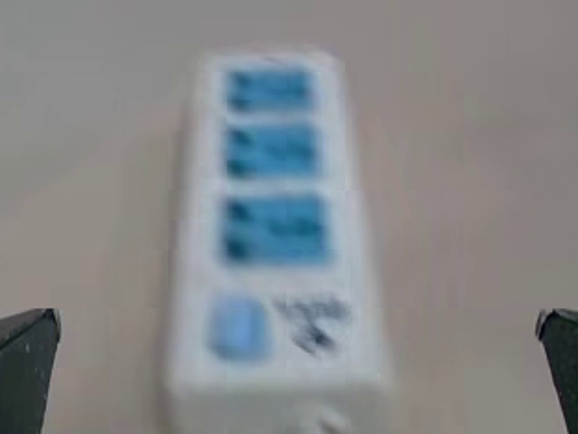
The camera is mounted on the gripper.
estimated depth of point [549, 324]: 0.100 m
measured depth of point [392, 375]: 0.217 m
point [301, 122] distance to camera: 0.262 m
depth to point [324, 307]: 0.197 m
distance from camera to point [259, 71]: 0.289 m
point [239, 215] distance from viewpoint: 0.226 m
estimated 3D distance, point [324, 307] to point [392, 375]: 0.037 m
